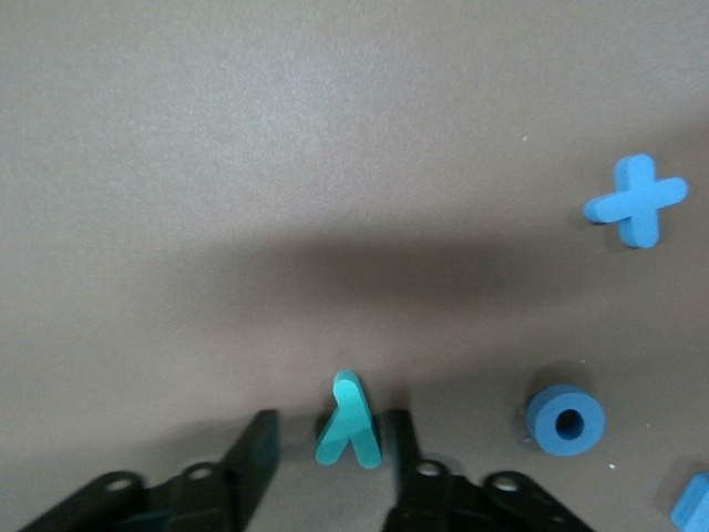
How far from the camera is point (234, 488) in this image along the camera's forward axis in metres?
0.118

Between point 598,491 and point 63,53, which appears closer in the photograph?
point 63,53

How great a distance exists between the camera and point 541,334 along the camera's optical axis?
0.498 feet

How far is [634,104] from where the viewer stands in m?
0.140

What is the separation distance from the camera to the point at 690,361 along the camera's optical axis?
155mm

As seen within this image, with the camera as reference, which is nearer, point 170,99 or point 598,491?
point 170,99

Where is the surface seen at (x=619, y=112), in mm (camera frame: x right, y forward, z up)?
(86, 140, 52)

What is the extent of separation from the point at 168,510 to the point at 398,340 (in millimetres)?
84

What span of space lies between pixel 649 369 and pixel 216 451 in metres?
0.161

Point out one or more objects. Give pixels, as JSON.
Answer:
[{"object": "blue ring", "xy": [565, 419]}]

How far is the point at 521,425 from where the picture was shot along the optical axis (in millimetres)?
157

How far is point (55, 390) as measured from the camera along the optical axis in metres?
0.150

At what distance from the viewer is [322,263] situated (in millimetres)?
145

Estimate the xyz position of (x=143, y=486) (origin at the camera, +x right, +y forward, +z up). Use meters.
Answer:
(-0.054, 0.108, -0.055)

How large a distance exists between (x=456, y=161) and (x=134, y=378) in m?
0.134

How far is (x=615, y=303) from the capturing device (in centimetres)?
15.1

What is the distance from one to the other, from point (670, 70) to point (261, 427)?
7.07 inches
